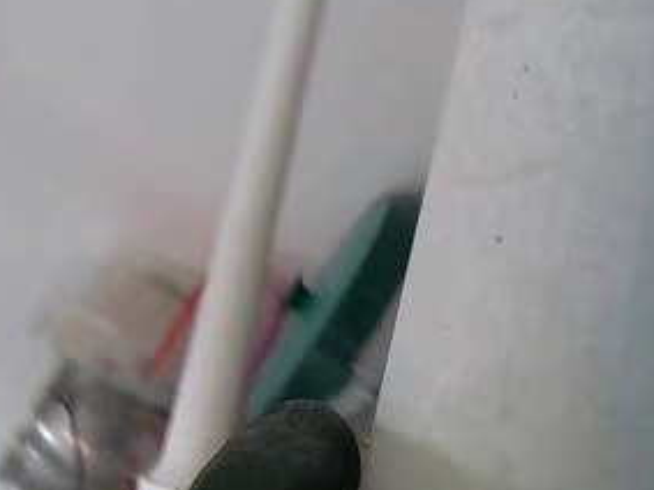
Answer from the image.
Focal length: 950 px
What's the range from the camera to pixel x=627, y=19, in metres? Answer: About 0.079 m.
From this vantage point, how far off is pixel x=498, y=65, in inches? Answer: About 3.3 in.
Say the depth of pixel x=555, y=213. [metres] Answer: About 0.077 m.
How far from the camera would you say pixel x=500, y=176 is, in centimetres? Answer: About 8.0 cm.
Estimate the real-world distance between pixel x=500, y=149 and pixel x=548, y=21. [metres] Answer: About 0.012 m.
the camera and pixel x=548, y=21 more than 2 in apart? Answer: Yes.
